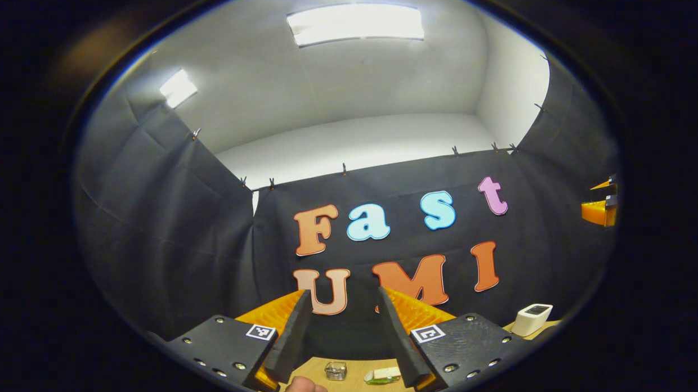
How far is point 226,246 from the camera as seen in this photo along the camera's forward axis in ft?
2.231

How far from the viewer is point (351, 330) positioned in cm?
61.8

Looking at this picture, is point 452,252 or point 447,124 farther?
point 447,124

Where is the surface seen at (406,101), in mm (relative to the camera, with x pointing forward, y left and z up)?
(1876, -717, 1336)

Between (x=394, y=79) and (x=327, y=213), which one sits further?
(x=394, y=79)

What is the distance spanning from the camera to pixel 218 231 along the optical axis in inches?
26.41

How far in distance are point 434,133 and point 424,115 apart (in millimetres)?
418

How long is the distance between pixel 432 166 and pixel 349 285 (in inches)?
33.66

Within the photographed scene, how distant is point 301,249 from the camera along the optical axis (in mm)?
854

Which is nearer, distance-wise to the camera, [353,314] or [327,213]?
[353,314]

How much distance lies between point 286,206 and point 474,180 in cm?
110.9

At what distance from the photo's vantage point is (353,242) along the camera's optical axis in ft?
2.676

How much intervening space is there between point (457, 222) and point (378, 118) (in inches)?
72.11

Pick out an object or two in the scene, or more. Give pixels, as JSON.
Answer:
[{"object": "glass jar", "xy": [335, 370]}]

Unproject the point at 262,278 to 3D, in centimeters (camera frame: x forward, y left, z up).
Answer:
(77.1, 45.0, -49.2)

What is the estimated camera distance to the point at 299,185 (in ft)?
3.443

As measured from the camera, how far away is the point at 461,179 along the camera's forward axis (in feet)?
2.975

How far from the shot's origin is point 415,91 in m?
1.711
